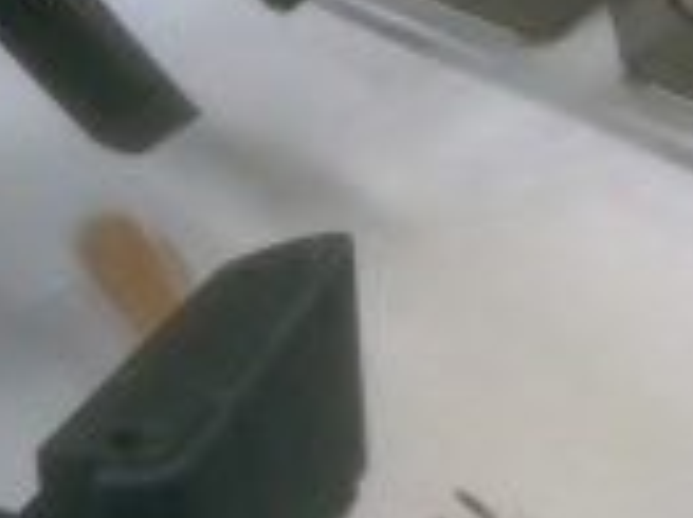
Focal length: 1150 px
<question>Between the surface at x=367, y=214 and the surface at x=653, y=409, what's the distance? No need to be exact. Write numbers in words.</question>
<answer>Twelve centimetres.</answer>
<question>Of the surface at x=367, y=214 and the surface at x=219, y=92, is the latter farther from the camera? (yes/no)</question>
<answer>Yes.</answer>
<question>Please identify which of the surface at x=436, y=340 and the surface at x=341, y=214 is nearest the camera.</question>
<answer>The surface at x=436, y=340.</answer>
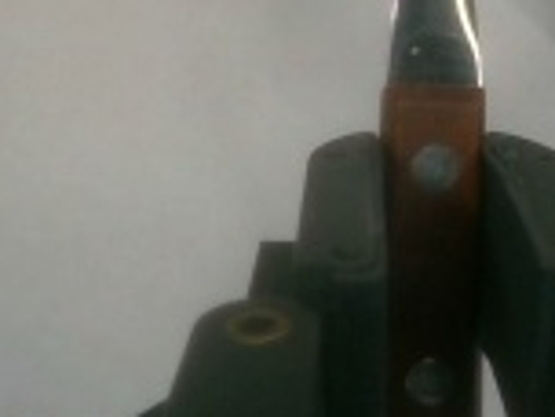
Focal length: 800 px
<question>Between the surface at x=319, y=206 and the surface at x=523, y=93, what's the distance? No need to be exact. Write numbers in words.</question>
<answer>Twelve centimetres.</answer>
<question>Of the surface at x=38, y=78 and the surface at x=374, y=151, is the latter farther from the camera? (yes/no)</question>
<answer>No.</answer>
<question>Please identify which of the surface at x=319, y=206 and the surface at x=542, y=60 is nearest the camera.</question>
<answer>The surface at x=319, y=206.</answer>
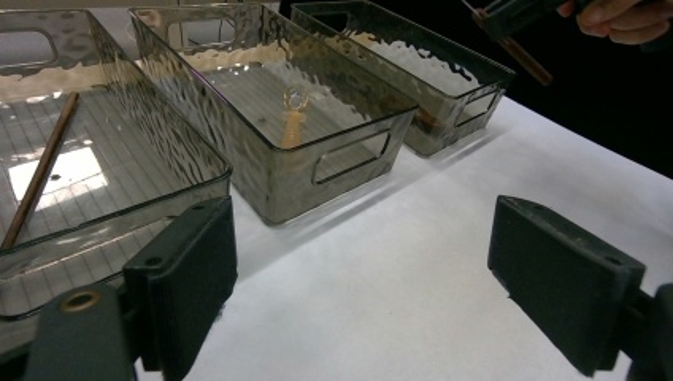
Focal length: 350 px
<question>Between the surface at x=476, y=251 and the surface at x=151, y=127, what's the distance? No need to be exact. Write numbers in words.</question>
<answer>Twenty-nine centimetres.</answer>
<question>Of the surface at x=613, y=230 and the surface at x=457, y=316, is the latter farther from the camera? (yes/no)</question>
<answer>No.</answer>
<question>Please identify which of the surface at x=565, y=253 and the surface at x=449, y=51 is nearest the camera.</question>
<answer>The surface at x=565, y=253.</answer>
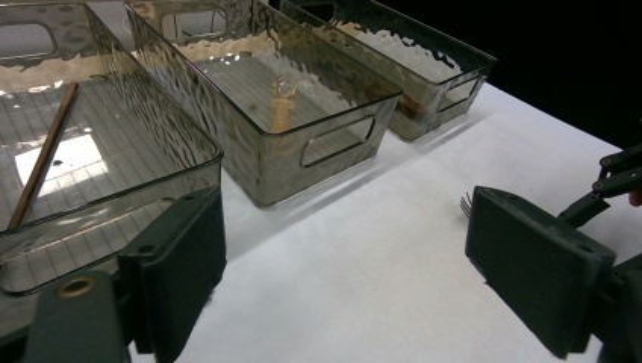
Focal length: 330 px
<question>Between the surface at x=448, y=221 and the surface at x=186, y=280, what's the distance? No need to be exact. Write numbers in words.</question>
<answer>Twenty-seven centimetres.</answer>
<question>Of the surface at x=320, y=24 and the surface at x=539, y=241, is the latter farther from the camera? (yes/no)</question>
<answer>No.</answer>
<question>Please identify which of the surface at x=186, y=280 and the surface at x=448, y=221 is nearest the camera.</question>
<answer>The surface at x=186, y=280.</answer>
